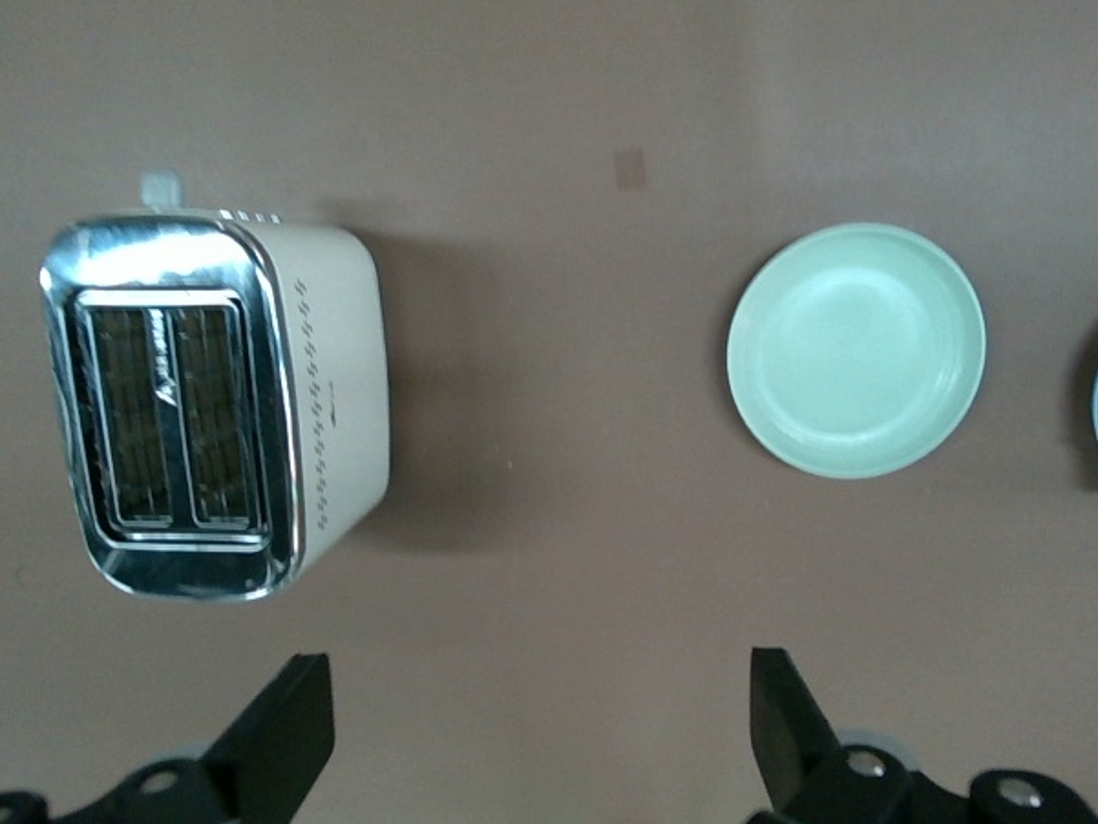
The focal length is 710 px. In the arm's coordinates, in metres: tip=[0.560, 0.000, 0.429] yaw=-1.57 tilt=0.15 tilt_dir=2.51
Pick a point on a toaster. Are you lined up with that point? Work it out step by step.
Toaster: pixel (216, 337)
Spot straight below the gripper: (626, 362)
Gap right in the picture ≈ -0.245 m
Gap up in the picture ≈ 0.046 m
Picture right, in the arm's axes = (cos(yaw), sin(yaw)) = (cos(-1.57), sin(-1.57)) = (0.001, -1.000)
Picture up, in the arm's axes = (-sin(yaw), cos(yaw)) = (1.000, 0.001)
Move = gap right · picture right + gap up · picture up = -0.245 · (0.001, -1.000) + 0.046 · (1.000, 0.001) = (0.046, 0.245) m
New position = tip + move = (0.560, 0.000) + (0.046, 0.245) = (0.606, 0.245) m
Length of the move = √(0.046² + 0.245²) = 0.249 m
Lined up (within 0.02 m)? 0.249 ≥ 0.02, so no
